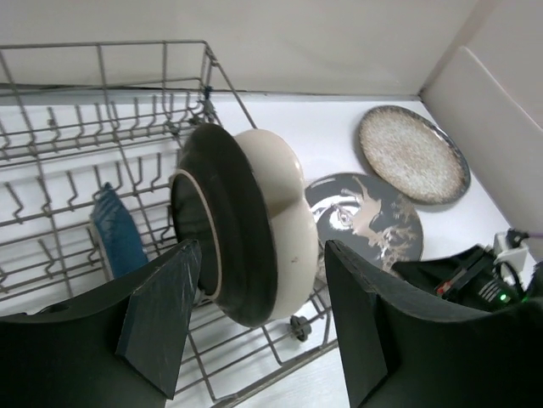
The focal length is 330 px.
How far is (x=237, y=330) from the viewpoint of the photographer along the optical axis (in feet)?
1.411

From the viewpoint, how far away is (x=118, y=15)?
1.636 ft

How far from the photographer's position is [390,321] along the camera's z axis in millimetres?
66

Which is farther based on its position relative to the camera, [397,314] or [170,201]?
[170,201]

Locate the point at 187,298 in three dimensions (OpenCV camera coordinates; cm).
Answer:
(-3.3, 3.5, 12.8)

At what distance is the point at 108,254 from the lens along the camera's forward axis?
30.3 centimetres

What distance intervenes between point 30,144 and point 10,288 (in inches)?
8.25

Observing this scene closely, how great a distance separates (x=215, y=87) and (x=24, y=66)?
0.317m

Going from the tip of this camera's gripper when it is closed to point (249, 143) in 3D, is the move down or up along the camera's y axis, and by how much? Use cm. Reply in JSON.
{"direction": "up", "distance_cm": 8.0}

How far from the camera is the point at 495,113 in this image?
76.3cm

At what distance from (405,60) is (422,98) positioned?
172 millimetres

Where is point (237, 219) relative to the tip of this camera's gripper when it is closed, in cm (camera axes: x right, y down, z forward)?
(-2.4, -0.7, 12.7)

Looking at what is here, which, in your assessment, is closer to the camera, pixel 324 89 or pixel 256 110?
pixel 256 110

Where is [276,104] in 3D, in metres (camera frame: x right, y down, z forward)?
(0.005, -0.221, 0.707)

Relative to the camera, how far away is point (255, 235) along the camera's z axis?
0.888ft

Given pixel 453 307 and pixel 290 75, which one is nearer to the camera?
pixel 453 307

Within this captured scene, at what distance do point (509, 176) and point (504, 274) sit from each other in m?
0.419

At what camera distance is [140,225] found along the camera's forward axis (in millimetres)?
454

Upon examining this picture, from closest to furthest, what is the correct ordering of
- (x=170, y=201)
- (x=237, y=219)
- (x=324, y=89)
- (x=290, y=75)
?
(x=237, y=219), (x=170, y=201), (x=290, y=75), (x=324, y=89)

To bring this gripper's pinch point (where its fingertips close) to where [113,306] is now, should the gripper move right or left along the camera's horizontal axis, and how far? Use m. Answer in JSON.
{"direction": "left", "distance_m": 0.030}

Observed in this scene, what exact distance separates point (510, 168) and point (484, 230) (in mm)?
185

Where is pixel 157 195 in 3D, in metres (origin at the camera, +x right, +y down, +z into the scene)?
(-0.172, -0.020, 0.490)

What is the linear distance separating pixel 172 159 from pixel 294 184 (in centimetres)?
29.7

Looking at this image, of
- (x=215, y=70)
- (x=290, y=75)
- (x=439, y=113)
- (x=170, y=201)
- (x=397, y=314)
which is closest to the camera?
(x=397, y=314)

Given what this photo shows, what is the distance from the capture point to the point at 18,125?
0.487 m

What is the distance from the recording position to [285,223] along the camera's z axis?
302 millimetres

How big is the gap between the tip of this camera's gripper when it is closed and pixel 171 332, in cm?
5.5
